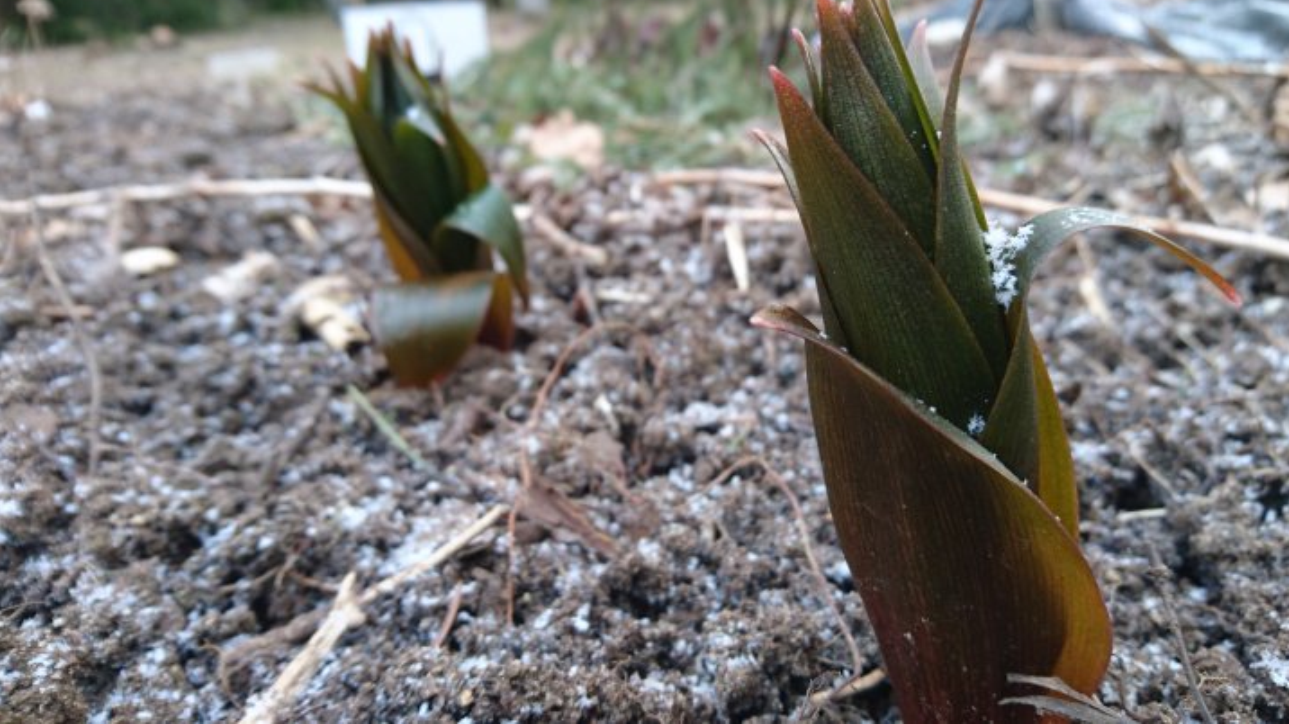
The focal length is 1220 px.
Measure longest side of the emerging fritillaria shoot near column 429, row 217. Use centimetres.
10.9 cm
